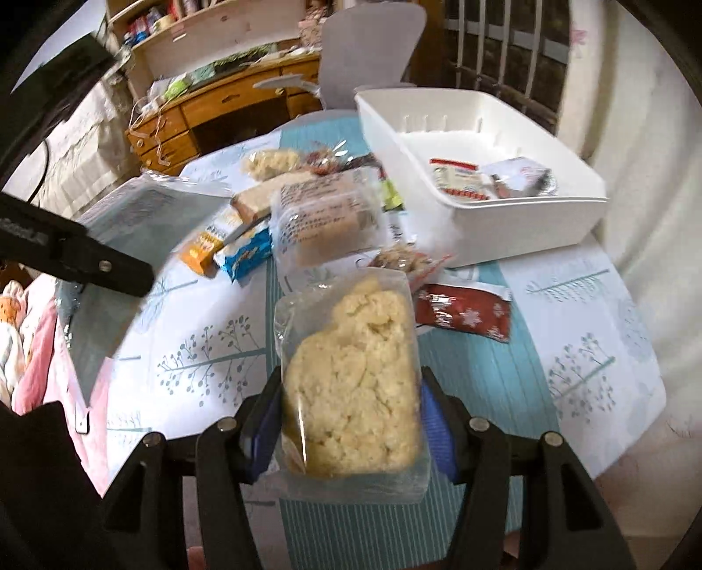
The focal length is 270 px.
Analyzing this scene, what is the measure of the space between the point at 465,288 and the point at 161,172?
1524 mm

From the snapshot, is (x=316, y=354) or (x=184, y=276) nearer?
(x=316, y=354)

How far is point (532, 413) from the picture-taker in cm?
17.0

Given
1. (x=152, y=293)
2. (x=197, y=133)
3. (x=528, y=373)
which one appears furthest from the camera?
(x=197, y=133)

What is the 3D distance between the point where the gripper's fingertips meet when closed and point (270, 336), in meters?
0.12

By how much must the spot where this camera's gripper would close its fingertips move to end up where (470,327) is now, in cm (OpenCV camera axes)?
(9.6, -1.5, 7.6)

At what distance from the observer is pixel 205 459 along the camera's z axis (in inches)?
2.22

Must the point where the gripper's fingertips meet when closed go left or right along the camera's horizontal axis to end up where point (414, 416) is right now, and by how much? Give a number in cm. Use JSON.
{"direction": "right", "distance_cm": 2.3}

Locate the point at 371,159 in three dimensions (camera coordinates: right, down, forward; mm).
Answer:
(26, -193, 327)

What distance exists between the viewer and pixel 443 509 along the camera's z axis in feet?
0.47

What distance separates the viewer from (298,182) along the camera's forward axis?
1.031ft

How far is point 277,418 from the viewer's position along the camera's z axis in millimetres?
91

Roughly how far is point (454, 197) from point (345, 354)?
25.9 cm

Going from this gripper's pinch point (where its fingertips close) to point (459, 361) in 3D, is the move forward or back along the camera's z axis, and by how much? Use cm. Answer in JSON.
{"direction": "forward", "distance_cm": 7.2}

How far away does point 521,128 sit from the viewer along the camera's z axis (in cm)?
29.0

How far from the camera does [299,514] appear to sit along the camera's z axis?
5.94 inches

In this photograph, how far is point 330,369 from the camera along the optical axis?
0.337ft

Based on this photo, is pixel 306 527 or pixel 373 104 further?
pixel 373 104

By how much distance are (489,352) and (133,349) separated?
37.1 centimetres

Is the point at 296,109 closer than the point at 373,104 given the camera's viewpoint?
No

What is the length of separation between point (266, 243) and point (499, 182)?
0.870 feet

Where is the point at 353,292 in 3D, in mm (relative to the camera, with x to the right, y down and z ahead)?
(1, -4, 119)

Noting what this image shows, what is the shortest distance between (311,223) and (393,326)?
160mm

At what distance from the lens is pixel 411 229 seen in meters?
0.28

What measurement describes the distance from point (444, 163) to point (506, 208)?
19.3 cm

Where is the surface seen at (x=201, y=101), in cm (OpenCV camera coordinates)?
(-68.5, -91.0, 81.5)

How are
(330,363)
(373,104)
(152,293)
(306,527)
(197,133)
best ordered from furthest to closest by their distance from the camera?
(197,133), (373,104), (152,293), (306,527), (330,363)
